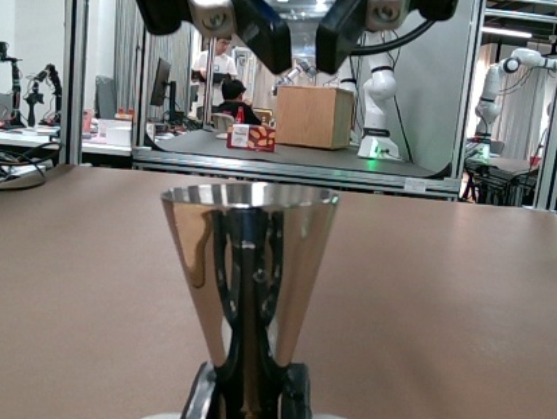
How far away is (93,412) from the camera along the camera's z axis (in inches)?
11.40

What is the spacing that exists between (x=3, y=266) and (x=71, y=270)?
2.51 inches

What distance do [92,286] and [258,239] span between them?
1.333ft

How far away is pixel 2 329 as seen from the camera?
0.378 metres

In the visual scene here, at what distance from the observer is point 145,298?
46.4 cm

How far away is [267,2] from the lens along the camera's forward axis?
10.08 inches

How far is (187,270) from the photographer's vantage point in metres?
0.125

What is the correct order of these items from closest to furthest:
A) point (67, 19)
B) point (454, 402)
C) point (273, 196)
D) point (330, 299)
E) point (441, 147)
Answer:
1. point (273, 196)
2. point (454, 402)
3. point (330, 299)
4. point (67, 19)
5. point (441, 147)

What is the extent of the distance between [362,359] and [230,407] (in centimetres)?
27.0

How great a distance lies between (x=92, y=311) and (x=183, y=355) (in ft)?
0.335

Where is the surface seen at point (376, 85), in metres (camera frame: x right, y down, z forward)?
(0.471, -0.598, 2.496)

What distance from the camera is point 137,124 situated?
1879 millimetres

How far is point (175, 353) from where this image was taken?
36.6cm

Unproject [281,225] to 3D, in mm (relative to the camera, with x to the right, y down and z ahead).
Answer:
(1, 4, 116)

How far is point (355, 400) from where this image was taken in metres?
0.328

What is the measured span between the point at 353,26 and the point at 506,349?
312 millimetres

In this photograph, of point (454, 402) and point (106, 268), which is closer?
point (454, 402)

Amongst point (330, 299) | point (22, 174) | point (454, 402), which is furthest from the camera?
point (22, 174)

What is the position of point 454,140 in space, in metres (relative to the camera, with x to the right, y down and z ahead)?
(0.666, -0.261, 1.959)

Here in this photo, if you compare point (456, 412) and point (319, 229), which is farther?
point (456, 412)

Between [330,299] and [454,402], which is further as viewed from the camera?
[330,299]

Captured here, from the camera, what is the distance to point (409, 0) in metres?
0.259
